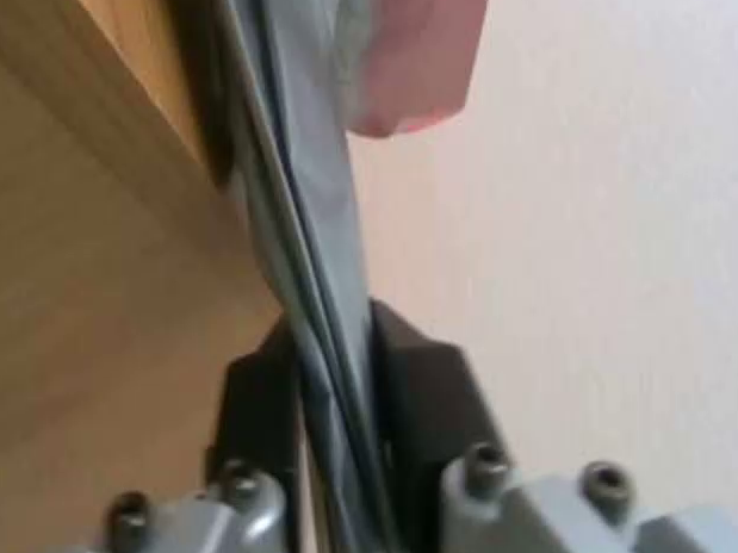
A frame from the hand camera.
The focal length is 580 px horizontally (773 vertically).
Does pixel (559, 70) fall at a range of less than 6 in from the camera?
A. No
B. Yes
A

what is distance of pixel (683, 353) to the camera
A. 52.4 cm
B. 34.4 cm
B

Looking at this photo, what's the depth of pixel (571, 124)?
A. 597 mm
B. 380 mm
B

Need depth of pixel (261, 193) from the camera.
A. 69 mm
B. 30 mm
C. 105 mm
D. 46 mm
C

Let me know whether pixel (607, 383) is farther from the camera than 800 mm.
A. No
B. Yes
A

